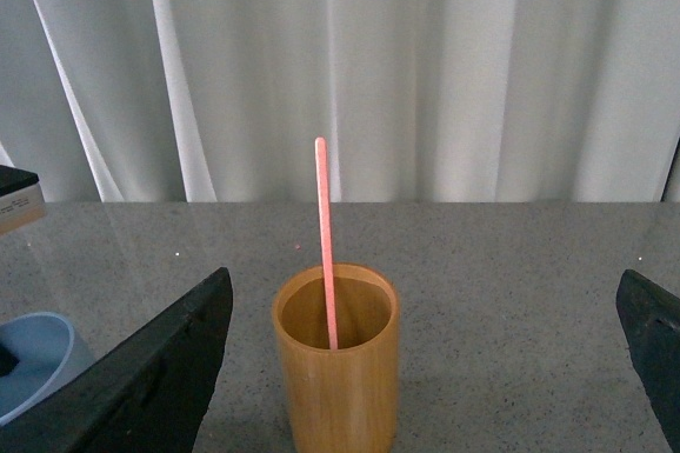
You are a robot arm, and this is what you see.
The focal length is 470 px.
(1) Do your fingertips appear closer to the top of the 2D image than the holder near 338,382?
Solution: yes
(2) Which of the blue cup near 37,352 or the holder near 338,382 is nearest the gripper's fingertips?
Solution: holder
